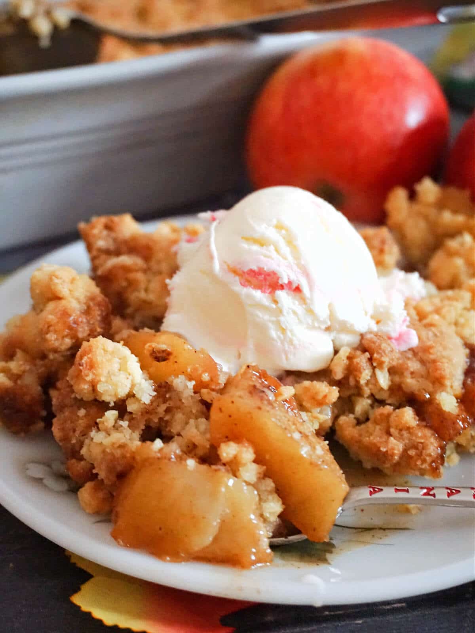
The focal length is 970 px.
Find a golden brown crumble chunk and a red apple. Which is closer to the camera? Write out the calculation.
Golden brown crumble chunk: at (133, 264), depth ≈ 28.0 cm
Red apple: at (347, 125), depth ≈ 34.9 cm
Comparison: 28.0 < 34.9
Answer: golden brown crumble chunk
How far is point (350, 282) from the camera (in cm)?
26.4
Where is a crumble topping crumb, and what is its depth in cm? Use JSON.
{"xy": [108, 373], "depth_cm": 23.5}
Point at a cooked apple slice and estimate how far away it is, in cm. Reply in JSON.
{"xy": [282, 449], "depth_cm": 22.2}
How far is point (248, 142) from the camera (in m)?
0.375
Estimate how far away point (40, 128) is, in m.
0.328
